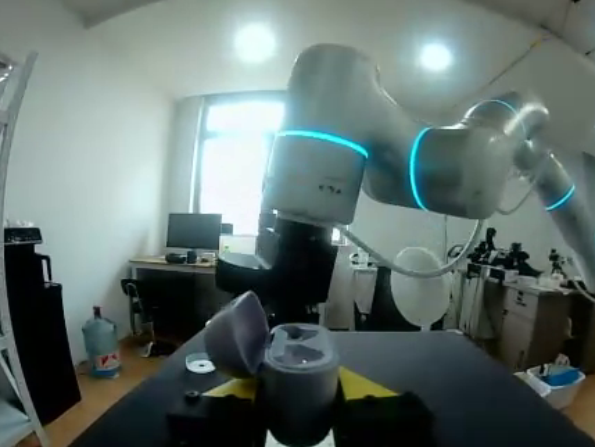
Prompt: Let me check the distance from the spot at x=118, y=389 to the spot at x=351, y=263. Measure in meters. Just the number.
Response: 2.06

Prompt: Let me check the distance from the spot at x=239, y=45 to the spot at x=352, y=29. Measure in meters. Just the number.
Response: 0.91

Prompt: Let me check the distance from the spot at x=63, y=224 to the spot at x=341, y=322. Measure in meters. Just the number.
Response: 2.50

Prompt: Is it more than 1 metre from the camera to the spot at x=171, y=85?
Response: Yes.

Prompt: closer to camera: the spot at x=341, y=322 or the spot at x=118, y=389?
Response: spot at x=118, y=389

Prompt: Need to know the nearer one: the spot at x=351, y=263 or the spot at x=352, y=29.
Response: spot at x=352, y=29

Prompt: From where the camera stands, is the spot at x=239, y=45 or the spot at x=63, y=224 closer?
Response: spot at x=63, y=224

